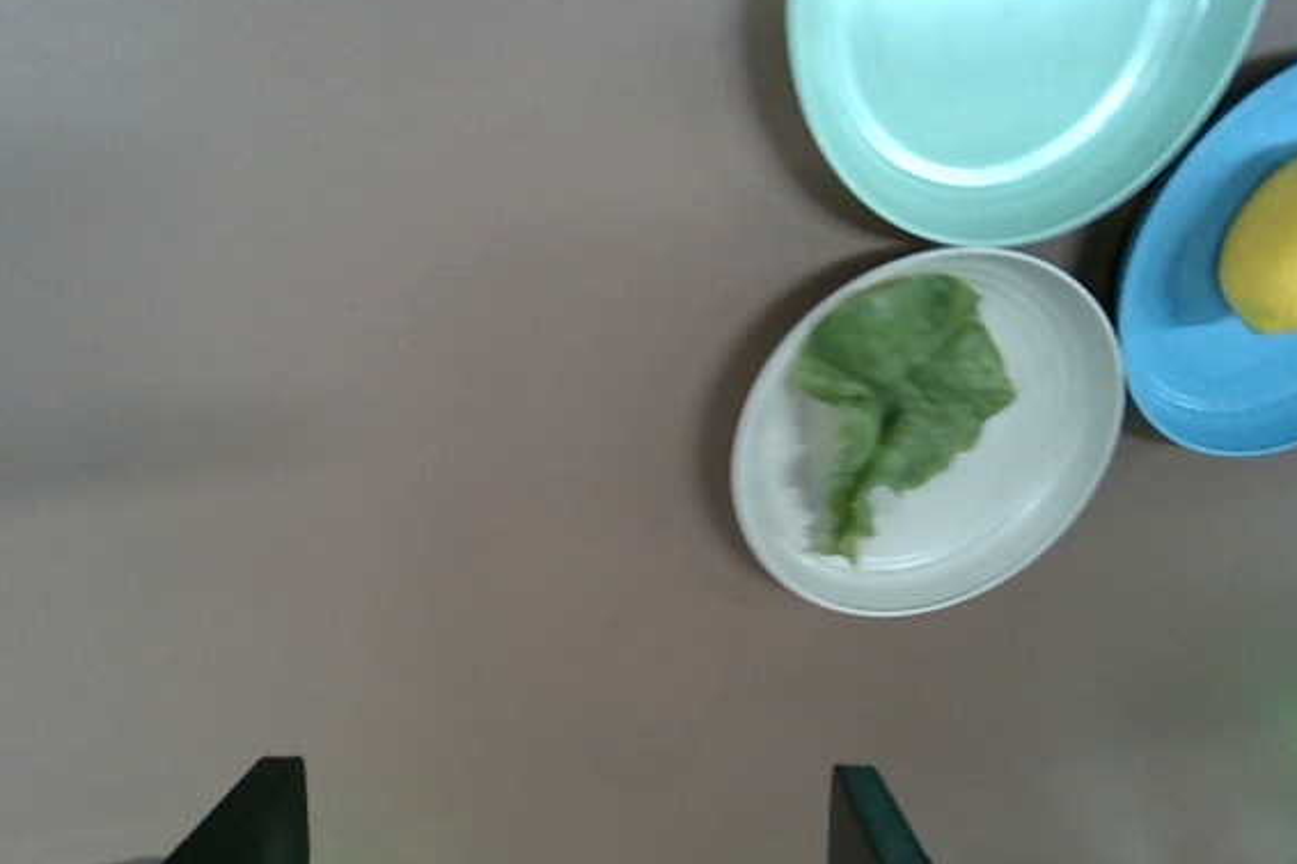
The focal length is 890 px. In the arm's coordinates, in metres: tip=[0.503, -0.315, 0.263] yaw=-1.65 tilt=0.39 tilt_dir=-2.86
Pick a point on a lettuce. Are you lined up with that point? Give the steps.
Lettuce: at (906, 360)
Spot straight below the gripper: (515, 358)
Error right in the picture: about 0.180 m
Error up in the picture: about -0.008 m
Picture right, in the arm's axes = (cos(yaw), sin(yaw)) = (cos(-1.65), sin(-1.65)) = (-0.079, -0.997)
Picture up, in the arm's axes = (-sin(yaw), cos(yaw)) = (0.997, -0.079)
Move = error right * picture right + error up * picture up = 0.180 * (-0.079, -0.997) + (-0.008) * (0.997, -0.079) = (-0.022, -0.179) m
New position = tip + move = (0.503, -0.315) + (-0.022, -0.179) = (0.481, -0.494) m
Distance to move = sqrt((-0.022)^2 + (-0.179)^2) = 0.180 m
Lined up (within 0.02 m)? 0.180 >= 0.02, so no
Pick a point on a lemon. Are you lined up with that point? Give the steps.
Lemon: at (1288, 244)
Spot straight below the gripper: (515, 358)
Error right in the picture: about 0.335 m
Error up in the picture: about 0.047 m
Picture right, in the arm's axes = (cos(yaw), sin(yaw)) = (cos(-1.65), sin(-1.65)) = (-0.079, -0.997)
Picture up, in the arm's axes = (-sin(yaw), cos(yaw)) = (0.997, -0.079)
Move = error right * picture right + error up * picture up = 0.335 * (-0.079, -0.997) + 0.047 * (0.997, -0.079) = (0.020, -0.338) m
New position = tip + move = (0.503, -0.315) + (0.020, -0.338) = (0.523, -0.653) m
Distance to move = sqrt(0.020^2 + (-0.338)^2) = 0.339 m
Lined up (within 0.02 m)? 0.339 >= 0.02, so no
